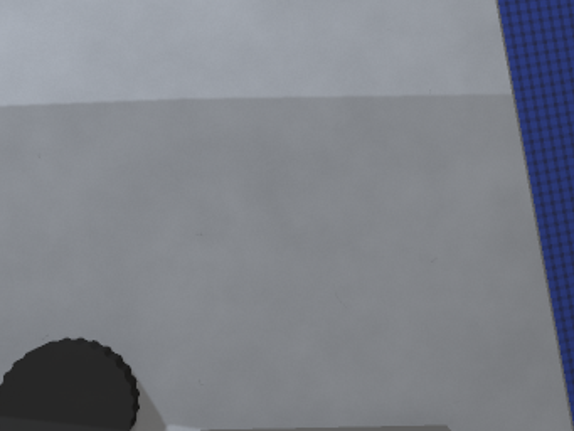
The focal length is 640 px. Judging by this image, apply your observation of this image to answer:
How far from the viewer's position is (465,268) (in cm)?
28.3

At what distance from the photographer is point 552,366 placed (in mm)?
283

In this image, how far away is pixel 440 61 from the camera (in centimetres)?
28.6

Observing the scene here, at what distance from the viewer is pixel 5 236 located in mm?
280

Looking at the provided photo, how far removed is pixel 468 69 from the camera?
0.286 meters

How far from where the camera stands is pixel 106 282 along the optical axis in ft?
0.918

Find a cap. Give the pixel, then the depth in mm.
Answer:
(66,406), 266 mm

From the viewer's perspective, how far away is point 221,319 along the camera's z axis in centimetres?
28.0
